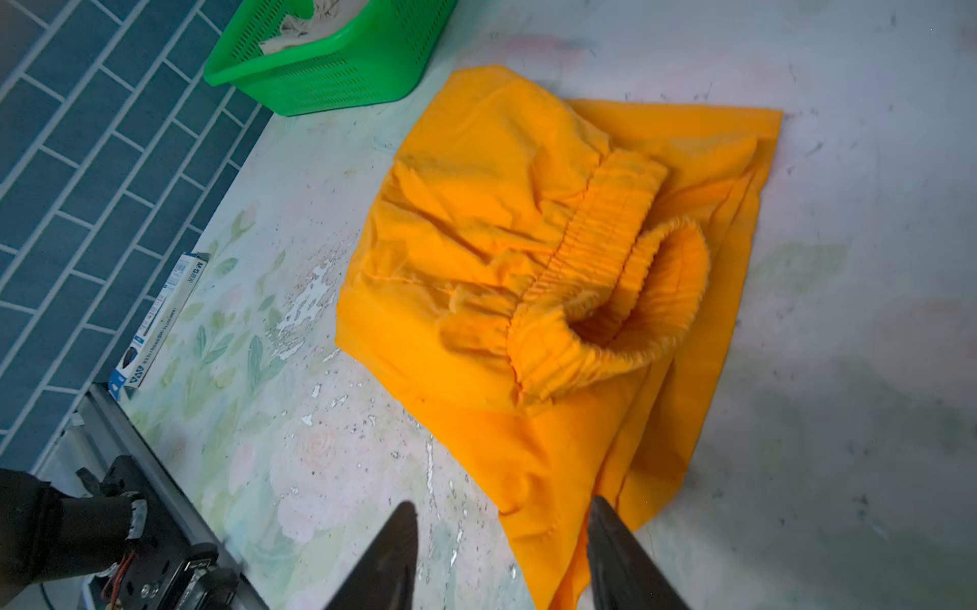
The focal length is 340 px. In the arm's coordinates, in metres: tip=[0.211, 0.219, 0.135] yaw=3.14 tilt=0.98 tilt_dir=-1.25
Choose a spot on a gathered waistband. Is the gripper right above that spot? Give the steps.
Gathered waistband: at (609, 252)
Spot straight below the gripper: (577, 502)
Offset right in the image ~ 0.037 m
Offset up in the image ~ 0.120 m
Image right, in the arm's axes = (cos(yaw), sin(yaw)) = (cos(3.14), sin(3.14)) = (-1.000, 0.002)
Image up, in the arm's axes = (-sin(yaw), cos(yaw)) = (-0.002, -1.000)
Move = offset right * image right + offset up * image up = 0.037 * (-1.000, 0.002) + 0.120 * (-0.002, -1.000) = (-0.037, -0.120) m
Target = tip + move = (0.211, 0.219) + (-0.037, -0.120) = (0.174, 0.099) m
Distance to move = sqrt((-0.037)**2 + (-0.120)**2) = 0.126 m
Lined up (within 0.02 m)? 0.126 >= 0.02, so no
